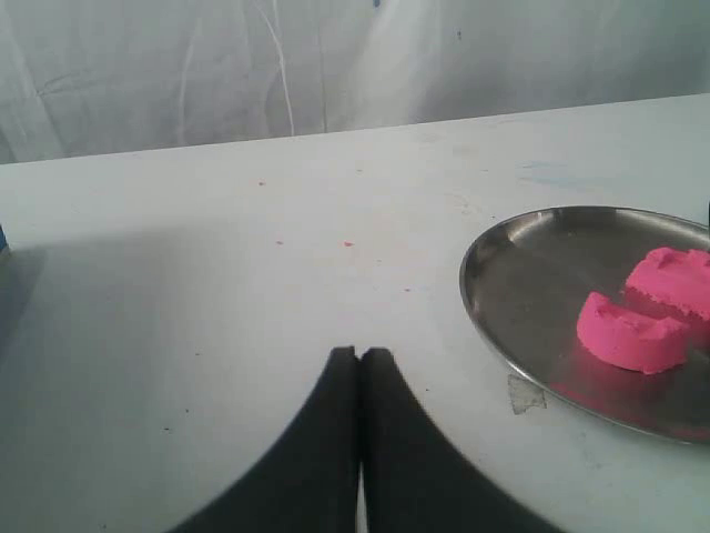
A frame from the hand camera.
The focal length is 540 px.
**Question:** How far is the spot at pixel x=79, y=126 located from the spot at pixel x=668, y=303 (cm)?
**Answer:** Approx. 70.7 centimeters

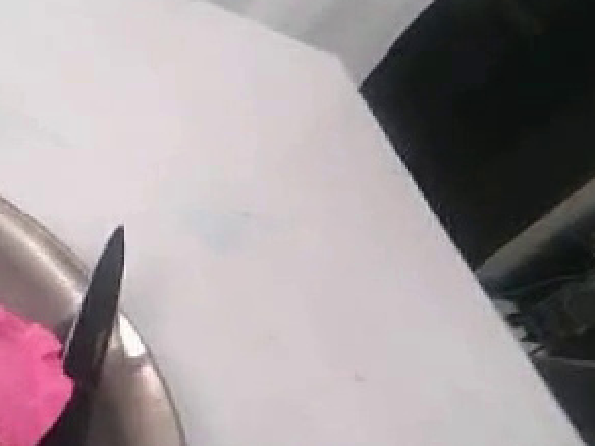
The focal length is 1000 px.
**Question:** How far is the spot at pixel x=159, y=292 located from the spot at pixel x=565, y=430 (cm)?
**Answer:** Approx. 37.9 centimeters

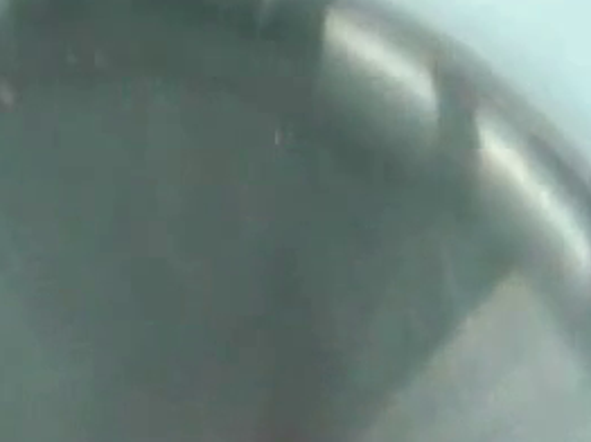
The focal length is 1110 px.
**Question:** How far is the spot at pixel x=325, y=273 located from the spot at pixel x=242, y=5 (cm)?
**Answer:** Approx. 6.4 centimeters

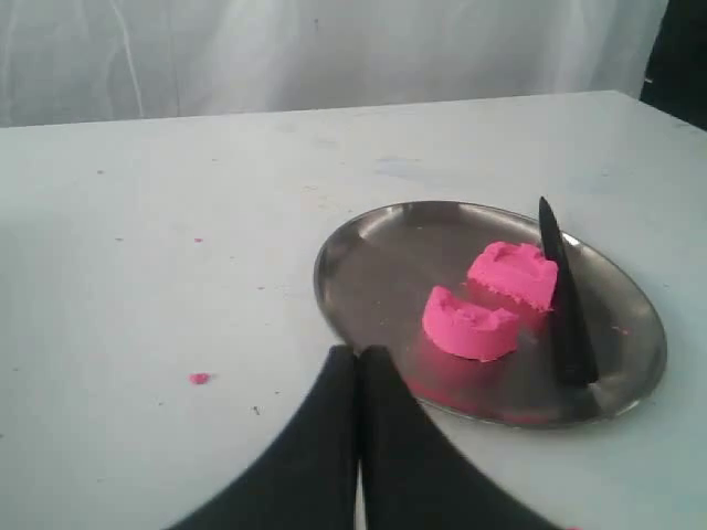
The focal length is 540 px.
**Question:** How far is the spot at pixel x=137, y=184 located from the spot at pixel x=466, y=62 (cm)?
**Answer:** Approx. 55.7 centimeters

